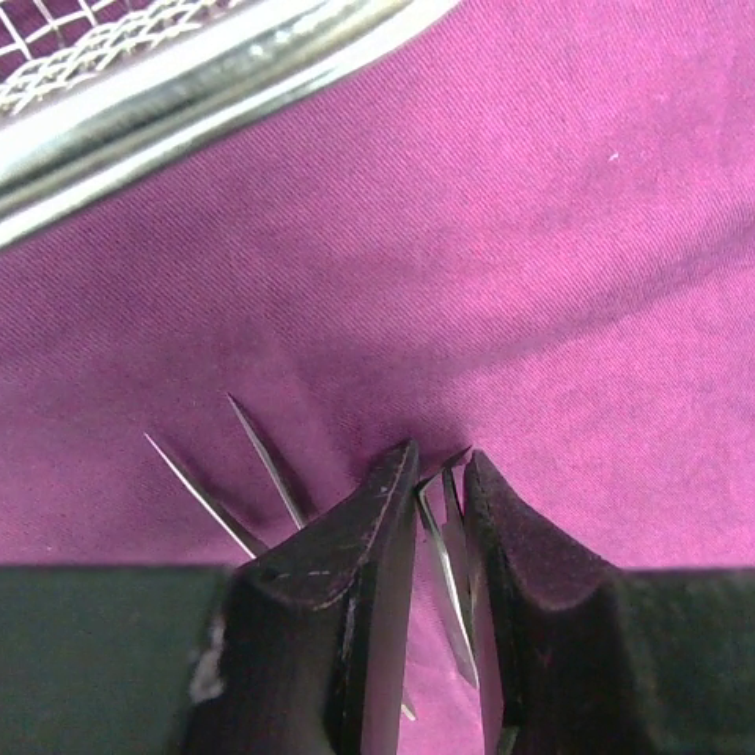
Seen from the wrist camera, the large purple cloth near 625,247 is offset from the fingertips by 41 millimetres right.
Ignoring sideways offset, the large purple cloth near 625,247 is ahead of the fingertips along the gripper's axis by 27 millimetres.
